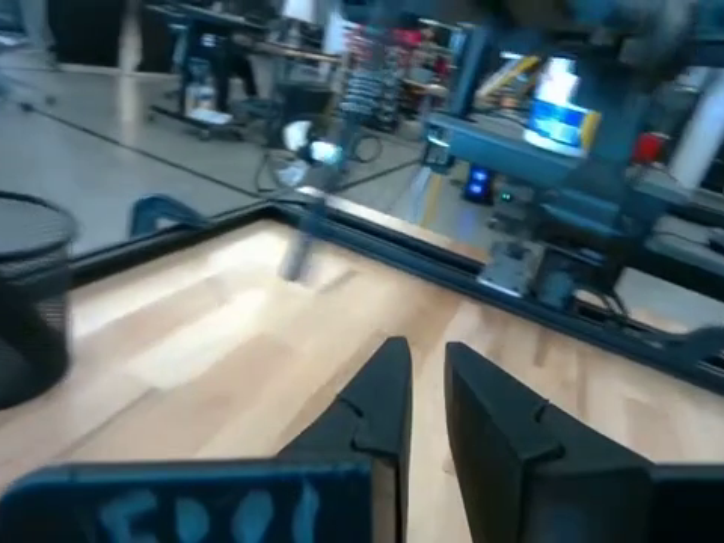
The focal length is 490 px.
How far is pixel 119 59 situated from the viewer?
4.18 m

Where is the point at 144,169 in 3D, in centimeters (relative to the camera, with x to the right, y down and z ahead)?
(-132.4, -62.0, 304.8)

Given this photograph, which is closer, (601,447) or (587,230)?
(601,447)

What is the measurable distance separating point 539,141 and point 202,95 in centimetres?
379.3

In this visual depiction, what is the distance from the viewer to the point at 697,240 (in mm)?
822

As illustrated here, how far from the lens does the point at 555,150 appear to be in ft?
2.59

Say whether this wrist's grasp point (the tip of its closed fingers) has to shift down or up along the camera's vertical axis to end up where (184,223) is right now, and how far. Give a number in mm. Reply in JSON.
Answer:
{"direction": "up", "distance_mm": 69}

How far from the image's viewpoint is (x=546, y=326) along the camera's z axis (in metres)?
0.53

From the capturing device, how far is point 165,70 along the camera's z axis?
4.37m

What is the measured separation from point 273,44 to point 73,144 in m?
1.78

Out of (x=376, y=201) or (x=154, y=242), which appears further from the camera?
(x=376, y=201)

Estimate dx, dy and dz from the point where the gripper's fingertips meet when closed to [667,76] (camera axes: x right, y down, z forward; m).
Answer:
(0.158, -0.131, 0.159)

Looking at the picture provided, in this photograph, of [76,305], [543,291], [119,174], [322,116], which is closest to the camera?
[76,305]

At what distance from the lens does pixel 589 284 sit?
1.739 ft

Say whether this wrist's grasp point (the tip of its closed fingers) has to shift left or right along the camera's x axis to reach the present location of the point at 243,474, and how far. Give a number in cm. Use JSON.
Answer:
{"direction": "left", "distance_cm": 2.5}

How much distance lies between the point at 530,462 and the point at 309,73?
466.5 cm

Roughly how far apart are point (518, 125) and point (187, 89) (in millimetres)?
3700

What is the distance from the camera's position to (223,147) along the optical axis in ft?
12.75

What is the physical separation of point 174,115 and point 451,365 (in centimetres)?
446.8

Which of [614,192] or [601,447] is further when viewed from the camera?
[614,192]

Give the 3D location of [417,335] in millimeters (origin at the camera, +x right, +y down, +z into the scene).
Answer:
(52, 60, 456)

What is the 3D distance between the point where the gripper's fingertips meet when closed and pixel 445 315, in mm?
402

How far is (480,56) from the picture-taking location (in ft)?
2.86

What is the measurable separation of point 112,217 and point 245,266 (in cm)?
219.6

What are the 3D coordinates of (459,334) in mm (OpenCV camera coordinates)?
(96, 61, 475)

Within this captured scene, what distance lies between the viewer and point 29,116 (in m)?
3.42

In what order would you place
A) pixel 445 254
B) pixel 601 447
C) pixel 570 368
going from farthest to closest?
pixel 445 254
pixel 570 368
pixel 601 447
